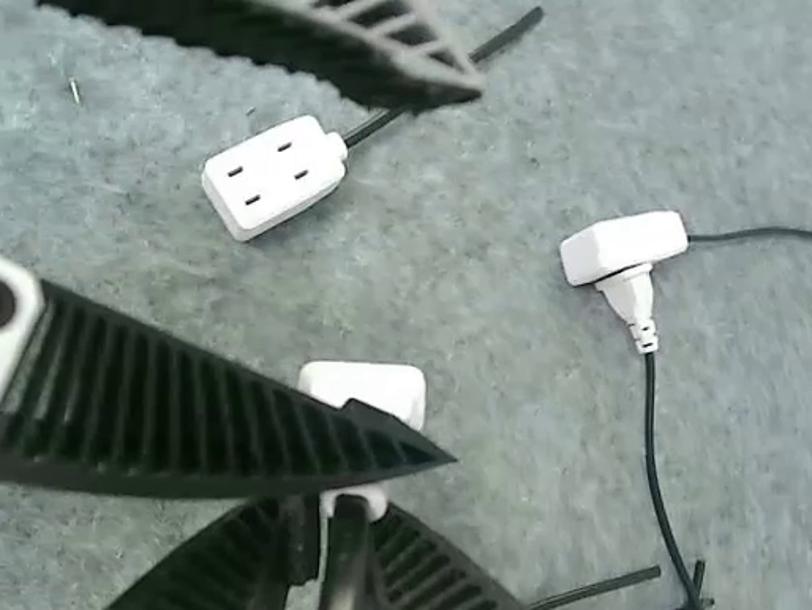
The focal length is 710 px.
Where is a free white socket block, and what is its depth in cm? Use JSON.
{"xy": [275, 174], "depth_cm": 26.7}
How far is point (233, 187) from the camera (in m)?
0.263
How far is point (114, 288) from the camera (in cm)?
26.4
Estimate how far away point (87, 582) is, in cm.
25.3
